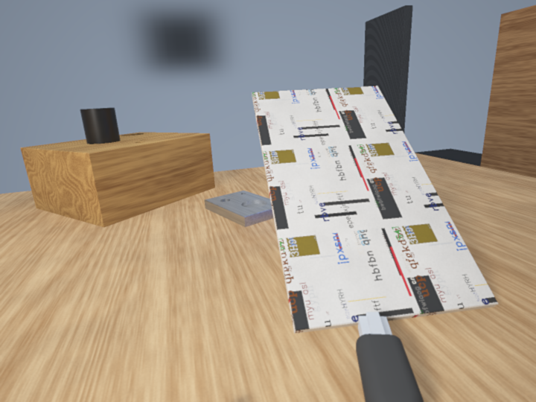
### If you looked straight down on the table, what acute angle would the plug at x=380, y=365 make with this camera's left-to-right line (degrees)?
83 deg

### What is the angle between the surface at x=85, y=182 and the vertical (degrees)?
0 deg

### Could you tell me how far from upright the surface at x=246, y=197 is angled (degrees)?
89 deg

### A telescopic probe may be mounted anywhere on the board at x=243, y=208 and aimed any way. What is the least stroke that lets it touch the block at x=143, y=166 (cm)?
5 cm

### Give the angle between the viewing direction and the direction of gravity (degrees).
73 deg

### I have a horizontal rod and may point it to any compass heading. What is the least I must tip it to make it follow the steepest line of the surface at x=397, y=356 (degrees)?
4 deg

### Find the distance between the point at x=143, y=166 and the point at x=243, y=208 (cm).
11 cm

